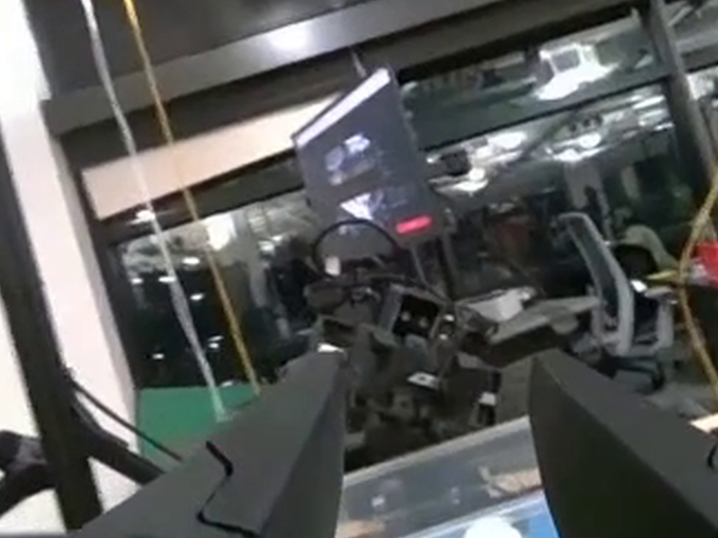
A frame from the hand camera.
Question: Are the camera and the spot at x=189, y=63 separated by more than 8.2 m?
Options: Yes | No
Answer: No

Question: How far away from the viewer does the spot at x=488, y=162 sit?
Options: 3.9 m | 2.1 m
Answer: 3.9 m

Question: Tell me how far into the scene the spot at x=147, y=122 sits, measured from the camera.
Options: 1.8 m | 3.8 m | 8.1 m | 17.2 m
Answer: 3.8 m

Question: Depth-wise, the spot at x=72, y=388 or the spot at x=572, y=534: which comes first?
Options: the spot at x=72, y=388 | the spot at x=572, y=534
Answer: the spot at x=572, y=534

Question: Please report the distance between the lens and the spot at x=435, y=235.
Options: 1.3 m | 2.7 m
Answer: 1.3 m

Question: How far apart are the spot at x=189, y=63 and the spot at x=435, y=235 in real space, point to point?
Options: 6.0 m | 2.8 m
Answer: 2.8 m

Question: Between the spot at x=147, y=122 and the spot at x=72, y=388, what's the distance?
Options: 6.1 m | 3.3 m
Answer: 3.3 m

